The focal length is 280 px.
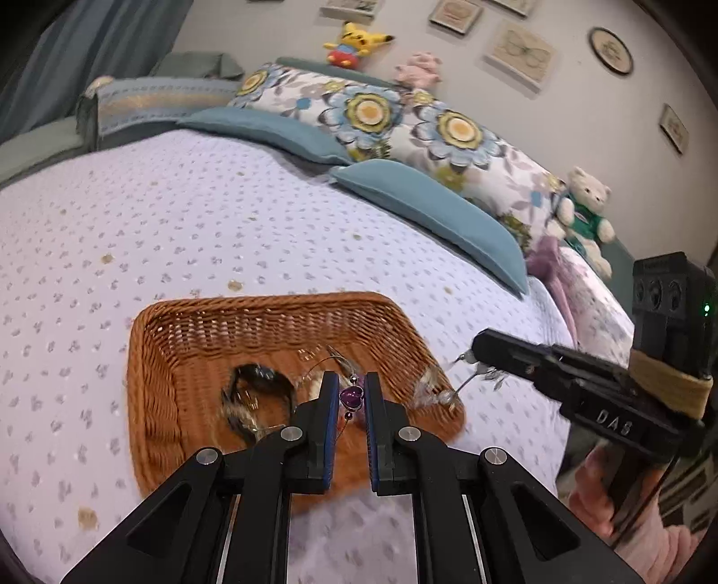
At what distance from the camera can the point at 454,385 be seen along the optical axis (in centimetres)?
35.6

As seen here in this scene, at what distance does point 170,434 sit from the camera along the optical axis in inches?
6.61

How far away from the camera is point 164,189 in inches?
17.33

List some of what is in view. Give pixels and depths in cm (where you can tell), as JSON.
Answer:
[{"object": "purple heart charm", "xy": [351, 396]}, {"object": "bed", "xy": [180, 216], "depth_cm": 39.8}]

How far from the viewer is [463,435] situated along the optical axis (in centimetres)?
29.4

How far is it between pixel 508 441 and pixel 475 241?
1.739 feet

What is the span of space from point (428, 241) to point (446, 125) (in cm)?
47.6

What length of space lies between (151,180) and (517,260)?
0.968 metres

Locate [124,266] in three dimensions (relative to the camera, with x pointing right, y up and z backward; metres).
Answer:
(-0.311, 0.056, -0.278)

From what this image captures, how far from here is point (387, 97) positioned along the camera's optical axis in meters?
0.798

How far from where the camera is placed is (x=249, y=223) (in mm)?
468

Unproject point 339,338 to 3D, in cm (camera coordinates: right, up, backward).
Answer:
(-1.7, -3.7, -32.9)

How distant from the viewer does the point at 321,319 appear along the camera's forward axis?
30.5 centimetres

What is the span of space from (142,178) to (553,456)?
3.199 feet

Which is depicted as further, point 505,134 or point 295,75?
point 505,134

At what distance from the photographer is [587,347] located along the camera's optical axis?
473mm

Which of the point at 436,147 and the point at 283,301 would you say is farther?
the point at 436,147

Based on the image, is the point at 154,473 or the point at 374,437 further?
the point at 154,473
